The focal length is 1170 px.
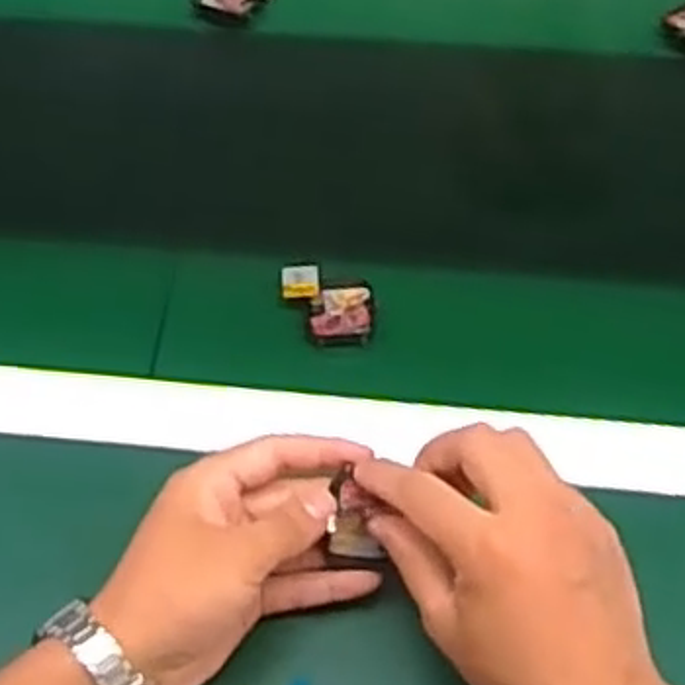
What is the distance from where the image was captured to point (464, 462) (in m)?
0.46

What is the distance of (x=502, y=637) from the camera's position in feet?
1.41

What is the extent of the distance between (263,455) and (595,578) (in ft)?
0.48

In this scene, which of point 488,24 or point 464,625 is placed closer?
point 464,625

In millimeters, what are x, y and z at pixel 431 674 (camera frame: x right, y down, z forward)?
(39, 145, 504)

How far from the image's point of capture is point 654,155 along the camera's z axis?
45.34 inches

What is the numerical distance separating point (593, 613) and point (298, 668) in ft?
0.45

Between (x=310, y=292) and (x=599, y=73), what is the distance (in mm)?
636

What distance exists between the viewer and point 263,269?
0.64 meters

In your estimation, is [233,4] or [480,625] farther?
[233,4]

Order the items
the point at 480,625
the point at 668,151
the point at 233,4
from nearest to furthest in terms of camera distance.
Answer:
the point at 480,625 → the point at 233,4 → the point at 668,151

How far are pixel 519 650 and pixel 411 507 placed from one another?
0.07 metres

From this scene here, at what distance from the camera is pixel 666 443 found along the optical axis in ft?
1.99

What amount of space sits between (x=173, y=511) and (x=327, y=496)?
2.67 inches

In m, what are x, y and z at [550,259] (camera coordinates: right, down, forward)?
(0.216, -0.085, 1.247)

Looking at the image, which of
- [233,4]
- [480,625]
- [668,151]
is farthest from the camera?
[668,151]

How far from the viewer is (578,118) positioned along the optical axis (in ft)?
3.89

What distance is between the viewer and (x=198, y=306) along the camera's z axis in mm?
627

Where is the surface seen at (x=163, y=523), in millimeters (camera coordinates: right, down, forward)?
(-74, 75, 473)

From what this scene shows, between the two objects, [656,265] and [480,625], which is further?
[656,265]

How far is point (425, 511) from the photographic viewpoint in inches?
17.75

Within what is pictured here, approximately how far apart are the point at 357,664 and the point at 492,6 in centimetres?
83.0

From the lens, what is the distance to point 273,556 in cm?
47.2
